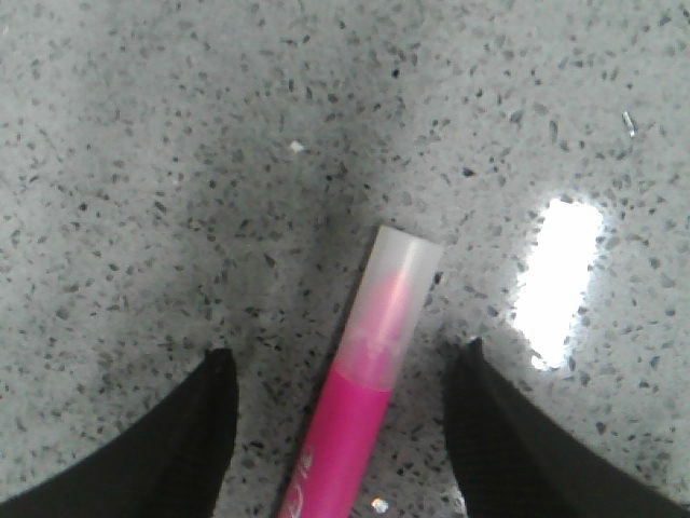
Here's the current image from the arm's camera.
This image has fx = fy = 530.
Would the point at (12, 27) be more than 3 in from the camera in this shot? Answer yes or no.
yes
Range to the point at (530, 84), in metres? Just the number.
0.125
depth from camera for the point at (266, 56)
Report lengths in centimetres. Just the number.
13.4
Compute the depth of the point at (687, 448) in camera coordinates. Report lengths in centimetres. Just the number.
11.9
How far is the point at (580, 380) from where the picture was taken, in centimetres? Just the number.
12.2
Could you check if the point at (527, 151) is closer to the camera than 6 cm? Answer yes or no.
no
